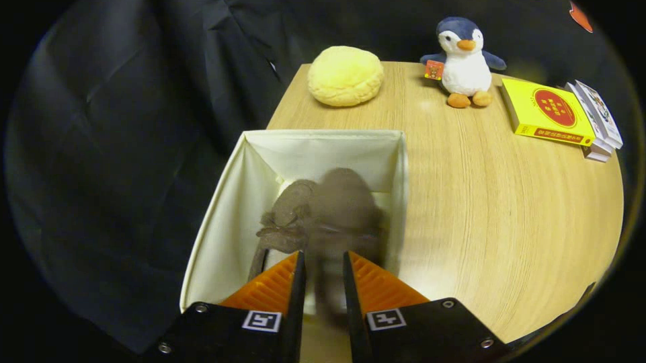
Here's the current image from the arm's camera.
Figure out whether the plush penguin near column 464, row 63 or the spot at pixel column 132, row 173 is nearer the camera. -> plush penguin near column 464, row 63
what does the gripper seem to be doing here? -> It looks like it's putting a soft brown item into the bin or taking it out.
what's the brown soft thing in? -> the open cream fabric bin
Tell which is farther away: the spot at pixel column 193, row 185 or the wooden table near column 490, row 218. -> spot at pixel column 193, row 185
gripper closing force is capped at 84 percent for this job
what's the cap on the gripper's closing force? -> The closing force is capped at 84 percent.
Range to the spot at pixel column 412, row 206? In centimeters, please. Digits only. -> 34.6
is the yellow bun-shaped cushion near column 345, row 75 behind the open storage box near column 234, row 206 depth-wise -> Yes.
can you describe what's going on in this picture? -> A gripper with orange fingers is reaching toward an open cream fabric bin that has something soft and brown in it, partly blurred. The bin is at the edge of a light wooden table, with a round yellow plush, a penguin toy and some boxes also on the table. Dark cloth covers the area around it.
